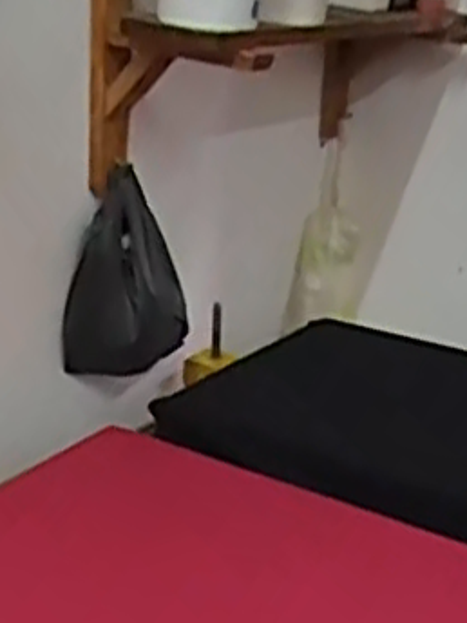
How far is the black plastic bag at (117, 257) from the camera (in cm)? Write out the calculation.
Opposite edges: (125, 164), (124, 377)
True span ~ 25.7 cm
Apparent span = sqrt((125 - 124)**2 + (377 - 164)**2) = 213 px
Focal length ~ 1100 px
Depth = focal length * true span / apparent span = 1100 * 25.7 / 213 = 132.7 cm
